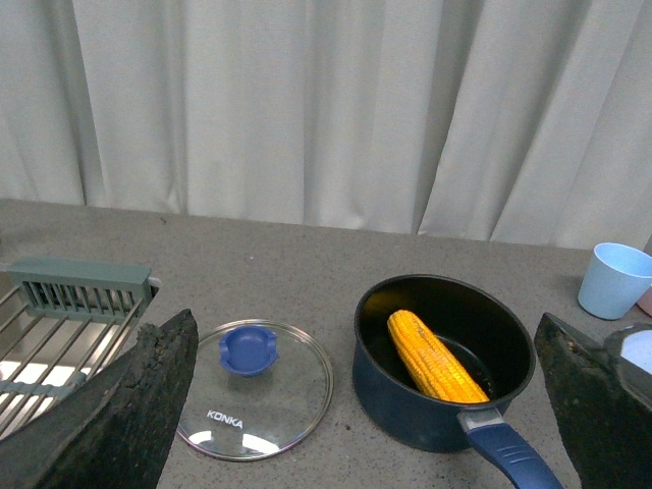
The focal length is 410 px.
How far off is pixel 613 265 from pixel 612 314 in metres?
0.068

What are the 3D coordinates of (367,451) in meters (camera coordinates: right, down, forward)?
(0.038, 0.185, 0.374)

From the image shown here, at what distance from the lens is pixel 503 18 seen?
51.3 centimetres

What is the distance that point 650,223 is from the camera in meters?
0.674

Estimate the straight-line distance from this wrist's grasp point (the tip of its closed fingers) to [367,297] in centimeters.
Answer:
32.2

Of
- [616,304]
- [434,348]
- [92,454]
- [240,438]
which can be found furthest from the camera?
[616,304]

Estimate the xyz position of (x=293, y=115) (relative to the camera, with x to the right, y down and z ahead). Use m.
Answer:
(-0.047, -0.201, 0.603)

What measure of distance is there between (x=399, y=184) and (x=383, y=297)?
26.2 cm

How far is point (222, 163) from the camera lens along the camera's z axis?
2.168 feet

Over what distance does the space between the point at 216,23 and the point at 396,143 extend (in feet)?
0.988

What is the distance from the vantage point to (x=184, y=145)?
0.658 meters

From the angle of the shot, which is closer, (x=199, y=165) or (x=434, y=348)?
(x=434, y=348)

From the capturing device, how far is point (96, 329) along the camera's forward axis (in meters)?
0.581

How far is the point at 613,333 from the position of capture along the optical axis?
536mm

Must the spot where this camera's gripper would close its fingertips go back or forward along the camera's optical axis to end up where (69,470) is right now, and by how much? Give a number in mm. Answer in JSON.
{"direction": "back", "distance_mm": 44}

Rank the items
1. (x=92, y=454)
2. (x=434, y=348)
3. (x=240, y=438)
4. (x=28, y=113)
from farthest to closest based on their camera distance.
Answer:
(x=28, y=113) > (x=434, y=348) > (x=240, y=438) > (x=92, y=454)

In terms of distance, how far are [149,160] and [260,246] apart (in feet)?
0.761

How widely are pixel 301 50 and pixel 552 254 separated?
52.1cm

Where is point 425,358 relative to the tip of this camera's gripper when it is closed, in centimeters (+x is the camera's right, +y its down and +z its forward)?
(8.8, 8.7, 29.8)

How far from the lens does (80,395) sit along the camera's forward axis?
68mm

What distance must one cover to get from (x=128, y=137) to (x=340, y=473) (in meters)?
0.572

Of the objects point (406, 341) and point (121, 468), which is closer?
point (121, 468)

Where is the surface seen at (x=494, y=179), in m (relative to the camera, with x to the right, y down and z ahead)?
(0.274, -0.115, 0.656)

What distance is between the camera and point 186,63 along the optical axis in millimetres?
580

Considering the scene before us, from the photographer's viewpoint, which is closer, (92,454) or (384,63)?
(92,454)

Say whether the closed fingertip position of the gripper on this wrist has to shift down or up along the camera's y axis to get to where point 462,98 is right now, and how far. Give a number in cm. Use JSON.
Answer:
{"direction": "up", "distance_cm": 23.0}

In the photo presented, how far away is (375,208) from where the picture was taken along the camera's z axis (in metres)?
0.683
